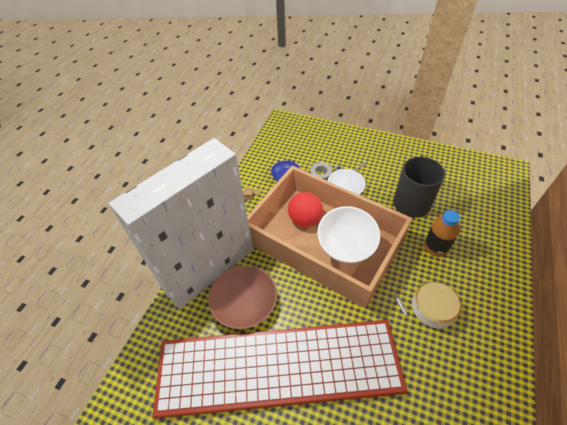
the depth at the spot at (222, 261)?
~78cm
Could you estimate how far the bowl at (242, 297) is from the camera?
~77cm
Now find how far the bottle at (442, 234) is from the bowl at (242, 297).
~43cm
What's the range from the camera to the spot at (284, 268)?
~81cm
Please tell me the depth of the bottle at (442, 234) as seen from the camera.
~76cm
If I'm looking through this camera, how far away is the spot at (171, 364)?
~68cm
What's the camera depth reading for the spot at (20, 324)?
~175cm
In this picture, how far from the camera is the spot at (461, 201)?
~91cm
